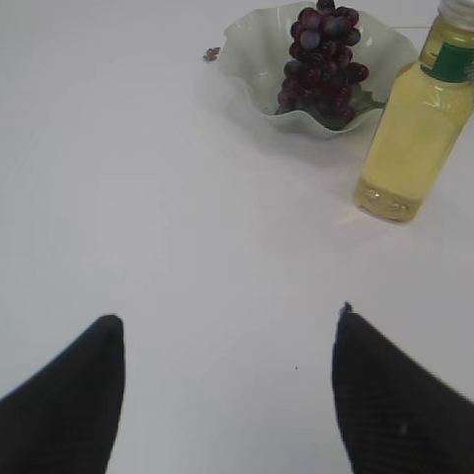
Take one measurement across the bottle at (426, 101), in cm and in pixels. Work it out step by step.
Actual size ≈ 5.7 cm
Edges: (393, 87), (468, 119)
Size in the image = sqrt((468 - 393)^2 + (119 - 87)^2) = 82 px
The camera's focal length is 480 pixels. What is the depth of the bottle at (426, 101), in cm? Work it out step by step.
Distance = focal length * actual size / size in the image = 480 * 5.7 / 82 = 33.4 cm
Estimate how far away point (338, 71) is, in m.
0.482
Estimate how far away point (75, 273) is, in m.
0.405
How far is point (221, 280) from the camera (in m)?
0.403
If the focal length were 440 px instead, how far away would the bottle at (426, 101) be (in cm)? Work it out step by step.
Distance = focal length * actual size / size in the image = 440 * 5.7 / 82 = 30.6 cm
